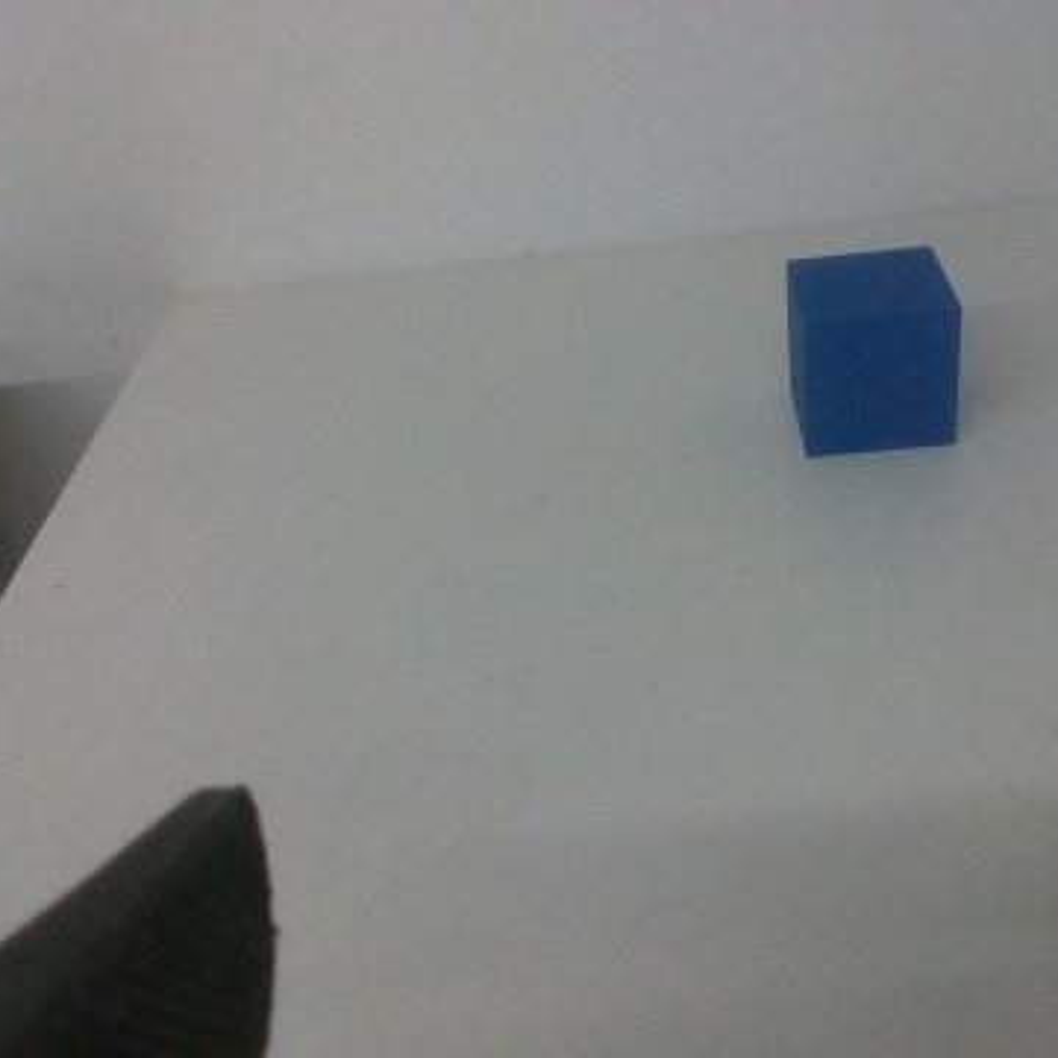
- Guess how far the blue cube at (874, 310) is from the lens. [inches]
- I'd say 16.5 in.
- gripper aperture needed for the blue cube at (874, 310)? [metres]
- The blue cube at (874, 310): about 0.052 m.
